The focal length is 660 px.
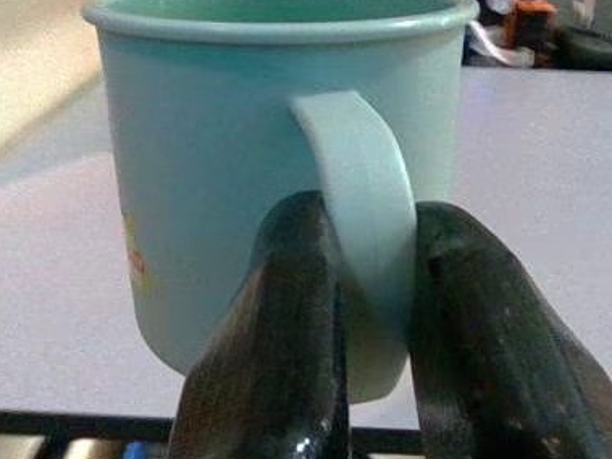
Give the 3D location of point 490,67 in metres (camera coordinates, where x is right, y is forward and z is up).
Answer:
(0.272, 0.945, 0.239)

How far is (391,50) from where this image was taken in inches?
4.13

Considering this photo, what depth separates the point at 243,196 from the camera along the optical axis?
11.4cm

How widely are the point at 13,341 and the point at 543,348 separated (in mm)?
327

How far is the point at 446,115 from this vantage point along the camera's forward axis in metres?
0.128

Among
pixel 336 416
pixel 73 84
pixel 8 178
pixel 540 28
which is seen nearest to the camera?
pixel 336 416

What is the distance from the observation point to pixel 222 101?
0.107 meters

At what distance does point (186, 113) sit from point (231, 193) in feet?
0.052

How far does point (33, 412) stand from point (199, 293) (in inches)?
8.08

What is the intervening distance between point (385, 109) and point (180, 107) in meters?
0.035

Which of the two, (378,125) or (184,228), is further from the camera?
(184,228)

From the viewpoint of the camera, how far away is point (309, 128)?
0.094 meters

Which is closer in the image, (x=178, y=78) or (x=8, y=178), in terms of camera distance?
(x=178, y=78)

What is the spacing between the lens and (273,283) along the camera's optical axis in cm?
7.1

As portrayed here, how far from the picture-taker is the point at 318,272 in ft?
0.240

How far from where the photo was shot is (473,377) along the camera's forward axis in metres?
0.063

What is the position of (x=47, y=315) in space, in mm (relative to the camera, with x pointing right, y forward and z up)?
(-138, 358, -46)

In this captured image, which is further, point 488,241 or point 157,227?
point 157,227

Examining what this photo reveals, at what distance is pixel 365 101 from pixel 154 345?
0.079m

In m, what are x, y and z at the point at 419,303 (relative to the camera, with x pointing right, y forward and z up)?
(0.014, 0.082, -0.009)

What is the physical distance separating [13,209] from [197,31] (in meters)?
0.406

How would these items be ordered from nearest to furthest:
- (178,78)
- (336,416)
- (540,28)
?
(336,416) < (178,78) < (540,28)

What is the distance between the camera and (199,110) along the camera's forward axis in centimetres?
11.0
